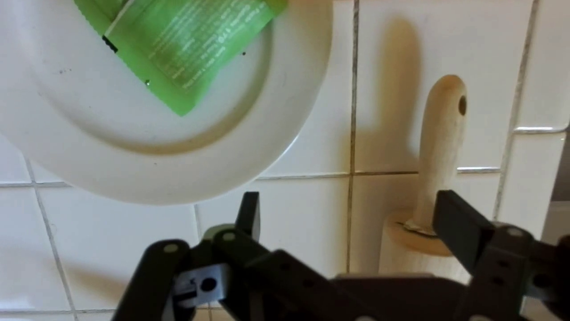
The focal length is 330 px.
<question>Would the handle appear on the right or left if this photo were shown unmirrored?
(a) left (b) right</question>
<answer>b</answer>
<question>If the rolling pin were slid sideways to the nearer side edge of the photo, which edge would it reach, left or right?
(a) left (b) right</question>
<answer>b</answer>
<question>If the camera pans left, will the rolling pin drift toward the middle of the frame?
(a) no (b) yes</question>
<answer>a</answer>
